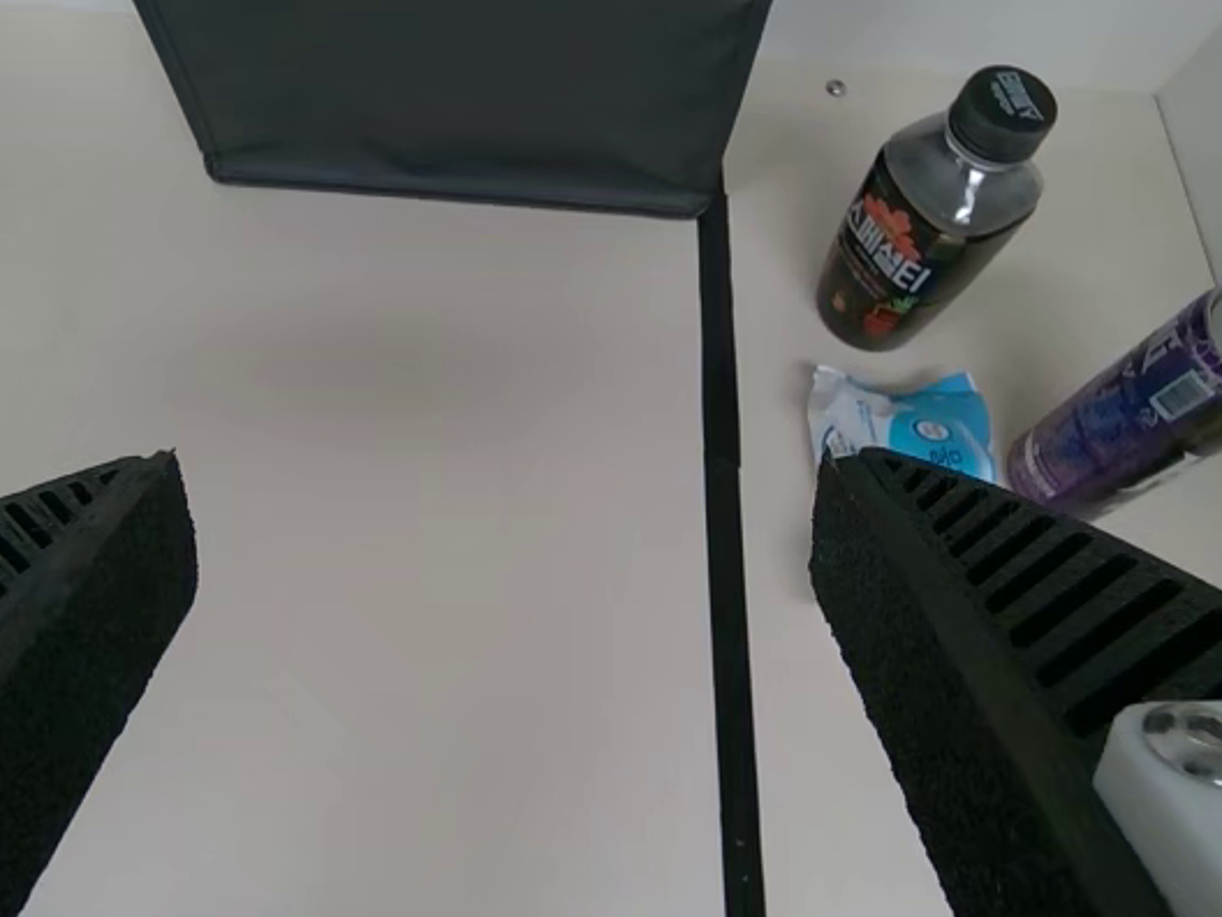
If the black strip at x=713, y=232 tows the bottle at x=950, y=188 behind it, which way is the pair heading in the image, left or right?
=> left
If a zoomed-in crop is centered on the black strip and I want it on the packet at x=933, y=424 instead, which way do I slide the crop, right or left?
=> right
